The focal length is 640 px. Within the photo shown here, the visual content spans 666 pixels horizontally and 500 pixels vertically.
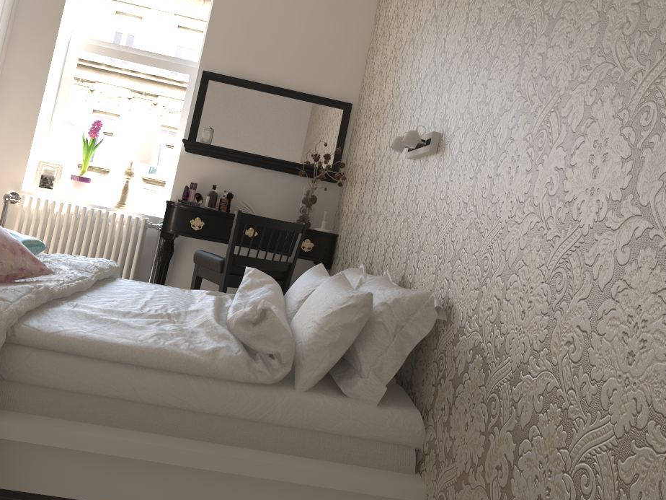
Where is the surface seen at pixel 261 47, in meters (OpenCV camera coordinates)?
(-0.50, -1.40, 4.29)

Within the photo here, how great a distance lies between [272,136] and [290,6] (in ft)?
3.02

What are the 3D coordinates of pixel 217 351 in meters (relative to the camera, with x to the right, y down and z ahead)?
(-0.31, 0.27, 1.74)

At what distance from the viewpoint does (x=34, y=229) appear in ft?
13.3

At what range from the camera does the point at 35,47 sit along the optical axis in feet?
13.5

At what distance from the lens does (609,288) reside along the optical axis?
1035 millimetres

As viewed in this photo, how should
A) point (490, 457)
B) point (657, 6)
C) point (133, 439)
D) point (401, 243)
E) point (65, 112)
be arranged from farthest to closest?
1. point (65, 112)
2. point (401, 243)
3. point (133, 439)
4. point (490, 457)
5. point (657, 6)

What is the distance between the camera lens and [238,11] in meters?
4.26

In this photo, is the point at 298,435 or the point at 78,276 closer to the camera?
the point at 298,435

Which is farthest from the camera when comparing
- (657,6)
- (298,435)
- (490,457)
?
(298,435)

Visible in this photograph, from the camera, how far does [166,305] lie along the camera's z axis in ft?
7.64

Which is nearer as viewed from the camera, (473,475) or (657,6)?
(657,6)

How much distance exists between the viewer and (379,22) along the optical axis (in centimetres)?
409

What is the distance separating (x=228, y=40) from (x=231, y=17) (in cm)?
16

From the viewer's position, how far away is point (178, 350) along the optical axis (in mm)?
1708

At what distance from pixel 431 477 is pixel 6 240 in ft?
4.73

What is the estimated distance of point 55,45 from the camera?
13.5 feet

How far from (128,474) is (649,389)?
1248mm

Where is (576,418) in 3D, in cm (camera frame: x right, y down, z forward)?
(40, 27, 107)

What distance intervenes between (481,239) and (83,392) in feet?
3.55

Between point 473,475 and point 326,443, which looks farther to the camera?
point 326,443

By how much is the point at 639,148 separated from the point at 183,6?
4.14 metres

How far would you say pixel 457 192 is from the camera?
1875mm
